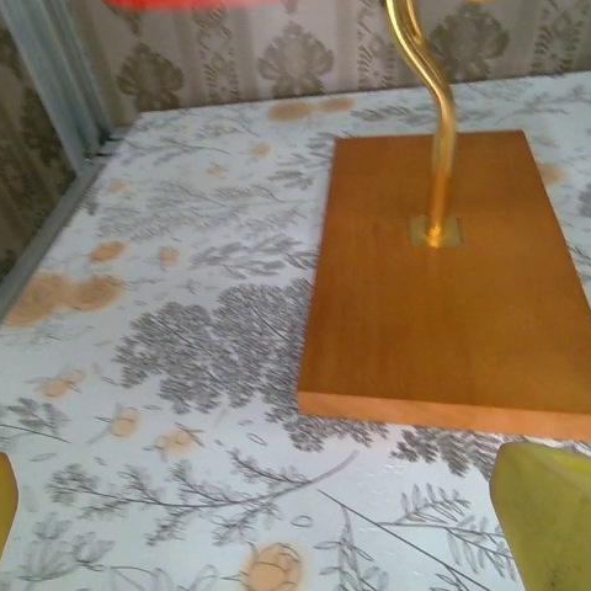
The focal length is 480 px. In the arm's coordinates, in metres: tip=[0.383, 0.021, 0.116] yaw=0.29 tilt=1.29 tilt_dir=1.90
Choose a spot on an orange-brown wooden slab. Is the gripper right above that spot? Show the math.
Orange-brown wooden slab: pixel (454, 277)
Spot straight below the gripper: below the picture
Offset right in the picture ≈ 0.088 m
Offset up in the picture ≈ 0.128 m
Picture right, in the arm's axes = (cos(yaw), sin(yaw)) = (cos(0.29), sin(0.29)) = (0.958, 0.286)
Picture up, in the arm's axes = (-sin(yaw), cos(yaw)) = (-0.286, 0.958)
Move = offset right × picture right + offset up × picture up = 0.088 × (0.958, 0.286) + 0.128 × (-0.286, 0.958) = (0.048, 0.148) m
Goal = tip + move = (0.383, 0.021) + (0.048, 0.148) = (0.431, 0.169) m
Distance to move = √(0.048² + 0.148²) = 0.156 m
Lined up (within 0.02 m)? 0.156 ≥ 0.02, so no
